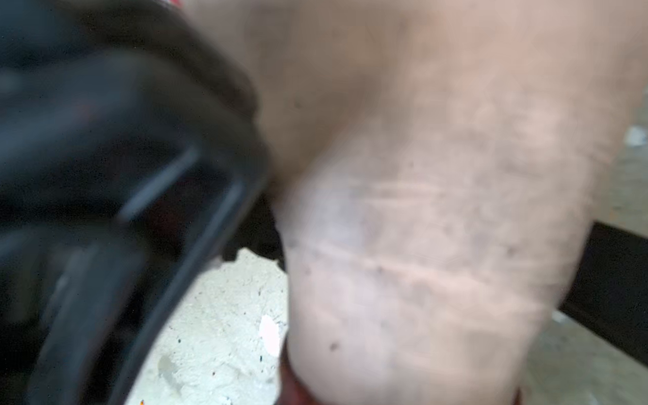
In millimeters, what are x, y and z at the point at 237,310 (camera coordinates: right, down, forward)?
(-40, 49, 176)

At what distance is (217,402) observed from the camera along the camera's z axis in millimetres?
182

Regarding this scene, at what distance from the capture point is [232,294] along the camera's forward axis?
178 mm

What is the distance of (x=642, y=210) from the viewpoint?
8.6cm

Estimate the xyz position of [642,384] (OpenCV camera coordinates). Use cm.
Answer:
(9.2, 4.9, 8.6)

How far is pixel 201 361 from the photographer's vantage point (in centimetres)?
18.9

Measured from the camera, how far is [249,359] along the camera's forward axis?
17.1 cm

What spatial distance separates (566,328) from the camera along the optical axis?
0.317ft

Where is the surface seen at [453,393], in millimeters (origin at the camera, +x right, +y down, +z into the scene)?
(20, 27, 51)

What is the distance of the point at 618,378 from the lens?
89 mm

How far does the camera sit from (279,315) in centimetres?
16.1

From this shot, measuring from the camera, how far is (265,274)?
167mm
